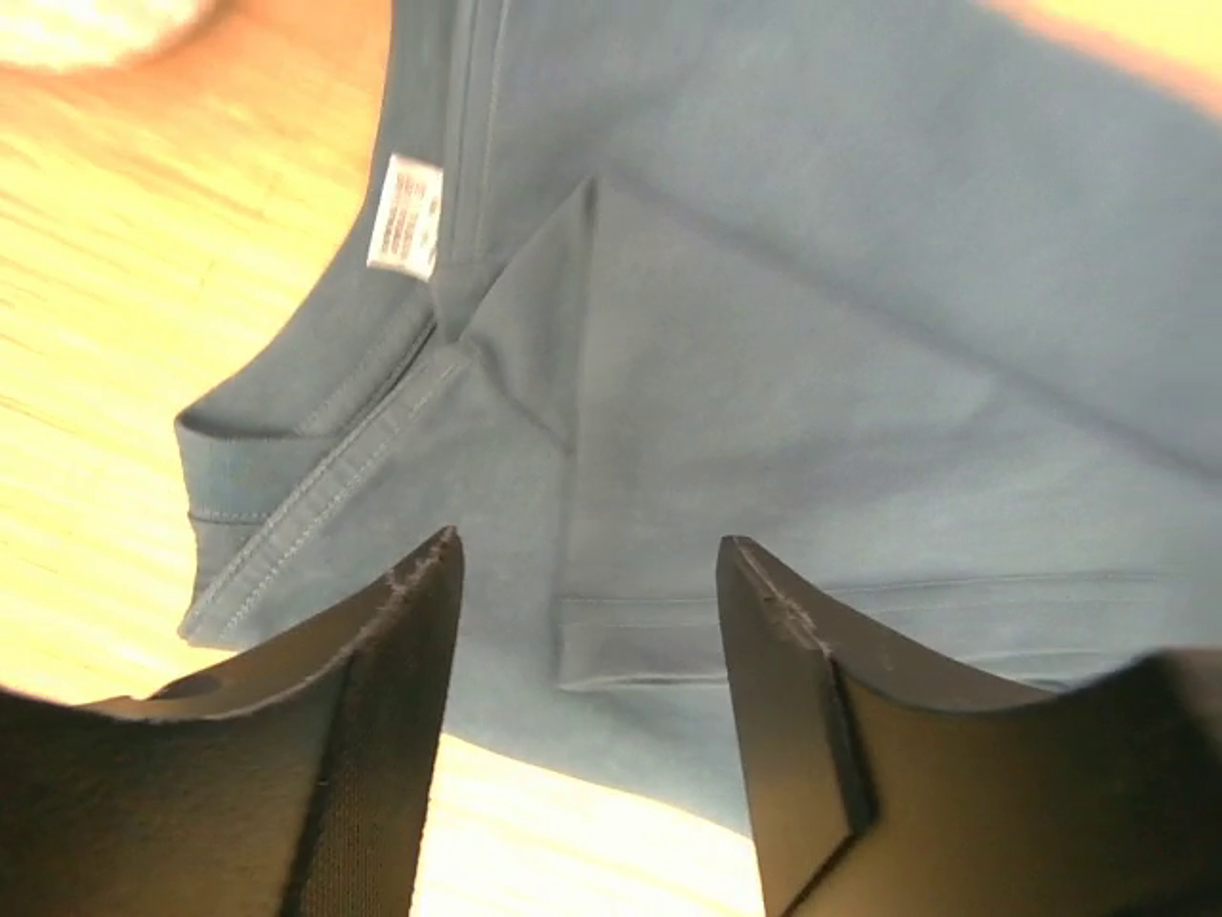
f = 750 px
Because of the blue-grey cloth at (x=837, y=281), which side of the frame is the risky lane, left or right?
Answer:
Right
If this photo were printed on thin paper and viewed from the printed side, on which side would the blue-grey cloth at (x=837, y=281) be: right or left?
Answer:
Right
